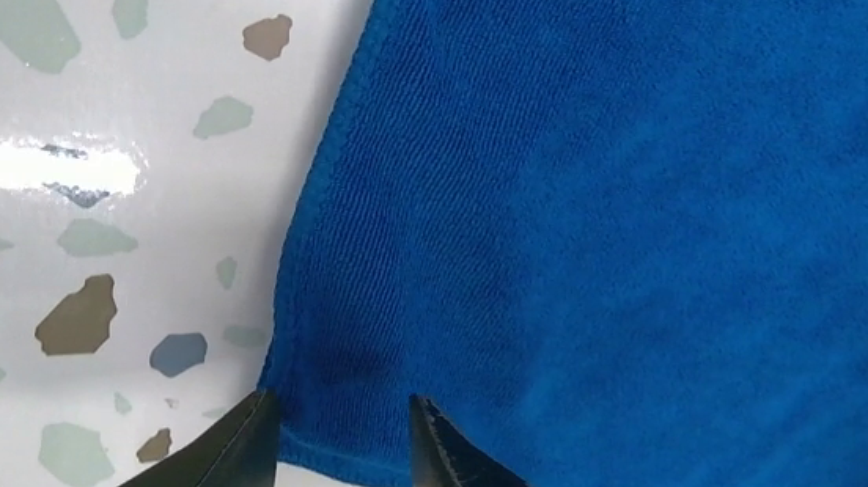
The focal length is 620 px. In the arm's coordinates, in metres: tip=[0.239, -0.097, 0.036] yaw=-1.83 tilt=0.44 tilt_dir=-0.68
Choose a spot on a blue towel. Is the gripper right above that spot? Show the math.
Blue towel: at (579, 227)
Spot straight below the gripper: (328, 359)
Error right in the image ≈ 0.068 m
Error up in the image ≈ 0.035 m
Image right, in the arm's axes = (cos(yaw), sin(yaw)) = (cos(-1.83), sin(-1.83)) = (-0.256, -0.967)
Image up, in the arm's axes = (-sin(yaw), cos(yaw)) = (0.967, -0.256)
Move = error right × image right + error up × image up = 0.068 × (-0.256, -0.967) + 0.035 × (0.967, -0.256) = (0.016, -0.075) m
New position = tip + move = (0.239, -0.097) + (0.016, -0.075) = (0.255, -0.172) m
Length of the move = √(0.016² + (-0.075)²) = 0.077 m
Lined up (within 0.02 m)? 0.077 ≥ 0.02, so no
